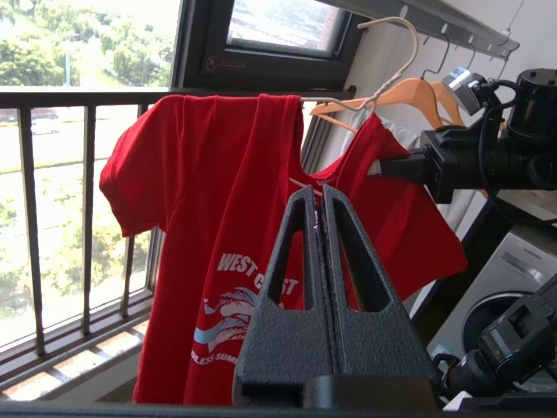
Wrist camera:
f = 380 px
<question>Tell me the distance from the viewpoint to the point at 508,180.</question>
<answer>approx. 397 mm</answer>
<question>Tell me the distance from the viewpoint to the point at 479,360.</question>
<answer>approx. 671 mm</answer>
<question>Tell me the distance from the viewpoint to the point at 409,197.</question>
<answer>approx. 437 mm</answer>
<question>Tell me the distance from the viewpoint to the point at 462,159.</question>
<answer>approx. 395 mm</answer>
<question>Tell me the distance from the viewpoint to the point at 494,183.</question>
<answer>approx. 401 mm</answer>
